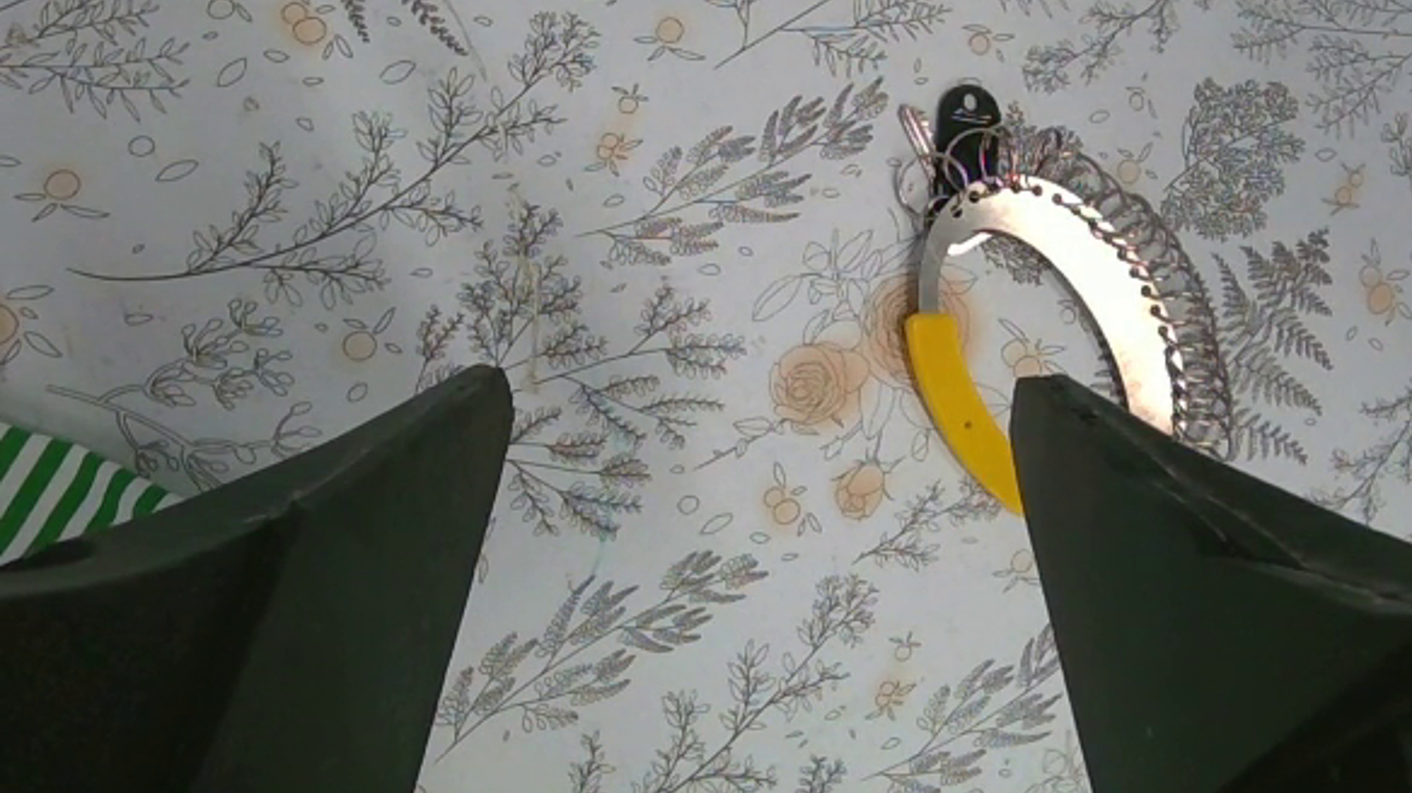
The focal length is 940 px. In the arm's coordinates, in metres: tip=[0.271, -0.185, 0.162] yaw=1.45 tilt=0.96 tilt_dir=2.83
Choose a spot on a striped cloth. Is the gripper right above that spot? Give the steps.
Striped cloth: at (61, 491)
Where the gripper would land: (636, 358)
Error right in the picture: about -0.153 m
Error up in the picture: about -0.035 m
Picture right, in the arm's axes = (cos(yaw), sin(yaw)) = (cos(1.45), sin(1.45)) = (0.121, 0.993)
Picture up, in the arm's axes = (-sin(yaw), cos(yaw)) = (-0.993, 0.121)
Move = error right * picture right + error up * picture up = -0.153 * (0.121, 0.993) + (-0.035) * (-0.993, 0.121) = (0.016, -0.156) m
Target = tip + move = (0.271, -0.185) + (0.016, -0.156) = (0.287, -0.341) m
Distance to move = sqrt(0.016^2 + (-0.156)^2) = 0.157 m
Lined up (within 0.02 m)? 0.157 >= 0.02, so no
